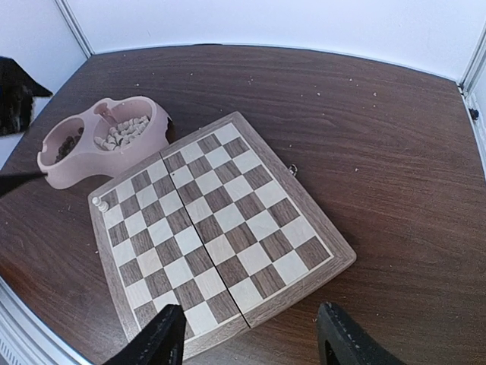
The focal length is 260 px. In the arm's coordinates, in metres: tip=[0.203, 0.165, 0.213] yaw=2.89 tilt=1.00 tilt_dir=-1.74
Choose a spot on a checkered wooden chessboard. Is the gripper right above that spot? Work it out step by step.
Checkered wooden chessboard: at (209, 230)
Spot straight below the gripper: (276, 325)
Offset right in the picture ~ -0.074 m
Offset up in the picture ~ 0.115 m
Picture right, in the arm's axes = (cos(yaw), sin(yaw)) = (cos(2.89), sin(2.89)) = (-0.969, 0.249)
Picture up, in the arm's axes = (-sin(yaw), cos(yaw)) = (-0.249, -0.969)
Move = offset right * picture right + offset up * picture up = -0.074 * (-0.969, 0.249) + 0.115 * (-0.249, -0.969) = (0.043, -0.130) m
New position = tip + move = (0.203, 0.165) + (0.043, -0.130) = (0.246, 0.035) m
Length of the move = sqrt(0.043**2 + (-0.130)**2) = 0.137 m
Lined up (within 0.02 m)? 0.137 >= 0.02, so no
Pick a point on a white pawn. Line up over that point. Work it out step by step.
White pawn: at (100, 204)
Spot straight below the gripper: (276, 325)
Offset right in the picture ~ -0.245 m
Offset up in the picture ~ 0.155 m
Picture right, in the arm's axes = (cos(yaw), sin(yaw)) = (cos(2.89), sin(2.89)) = (-0.969, 0.249)
Picture up, in the arm's axes = (-sin(yaw), cos(yaw)) = (-0.249, -0.969)
Move = offset right * picture right + offset up * picture up = -0.245 * (-0.969, 0.249) + 0.155 * (-0.249, -0.969) = (0.199, -0.211) m
New position = tip + move = (0.203, 0.165) + (0.199, -0.211) = (0.402, -0.046) m
Length of the move = sqrt(0.199**2 + (-0.211)**2) = 0.290 m
Lined up before moving (within 0.02 m)? 0.290 >= 0.02, so no
